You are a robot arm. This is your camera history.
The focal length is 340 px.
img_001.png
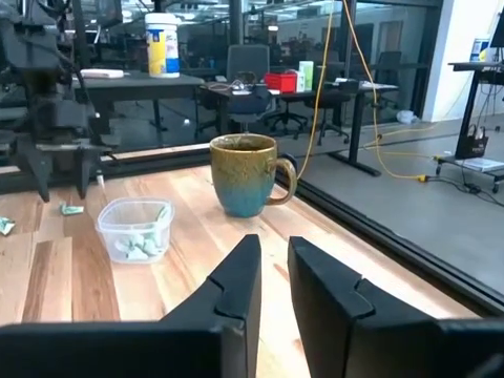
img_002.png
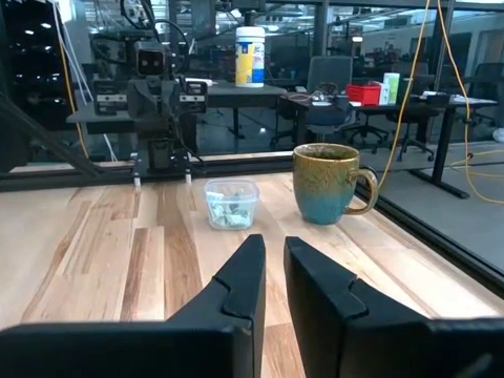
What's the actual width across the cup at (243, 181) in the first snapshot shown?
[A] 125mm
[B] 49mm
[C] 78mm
A
